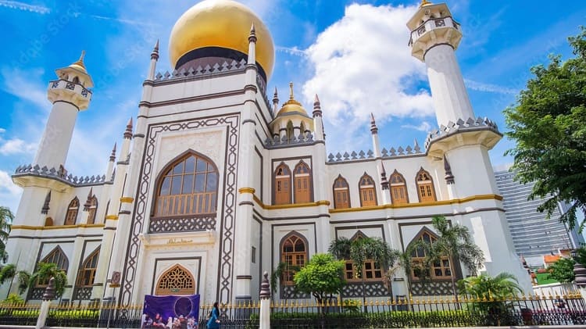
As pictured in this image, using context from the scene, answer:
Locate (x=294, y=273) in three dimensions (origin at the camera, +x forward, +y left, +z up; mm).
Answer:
(13227, -48, -4445)

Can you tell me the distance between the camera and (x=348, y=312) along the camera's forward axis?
10.0 meters

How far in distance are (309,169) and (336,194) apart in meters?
1.79

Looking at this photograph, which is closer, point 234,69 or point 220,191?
point 220,191

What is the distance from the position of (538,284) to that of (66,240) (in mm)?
33378

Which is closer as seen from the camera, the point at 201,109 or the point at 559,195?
the point at 559,195

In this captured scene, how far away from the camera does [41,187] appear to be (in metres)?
17.3

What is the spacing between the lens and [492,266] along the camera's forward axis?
1165 centimetres

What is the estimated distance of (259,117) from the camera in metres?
15.3

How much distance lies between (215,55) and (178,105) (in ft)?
12.0

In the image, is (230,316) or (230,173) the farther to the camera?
(230,173)

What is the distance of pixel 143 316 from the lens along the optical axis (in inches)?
408

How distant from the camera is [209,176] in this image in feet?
44.0

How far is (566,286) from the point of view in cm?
1669

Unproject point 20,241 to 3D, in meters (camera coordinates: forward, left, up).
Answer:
(16.17, 13.63, -3.87)

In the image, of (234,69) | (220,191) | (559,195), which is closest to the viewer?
(559,195)

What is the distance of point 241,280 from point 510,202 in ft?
289

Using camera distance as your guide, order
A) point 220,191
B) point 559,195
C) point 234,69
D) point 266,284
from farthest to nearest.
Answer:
point 234,69, point 220,191, point 559,195, point 266,284

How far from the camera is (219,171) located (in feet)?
43.2

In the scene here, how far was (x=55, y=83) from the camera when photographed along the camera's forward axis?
19.5 metres

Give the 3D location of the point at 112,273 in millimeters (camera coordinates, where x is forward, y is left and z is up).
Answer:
(11500, 6409, -3893)

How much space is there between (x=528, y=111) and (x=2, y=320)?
732 inches

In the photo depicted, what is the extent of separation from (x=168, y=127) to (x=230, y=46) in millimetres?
5385
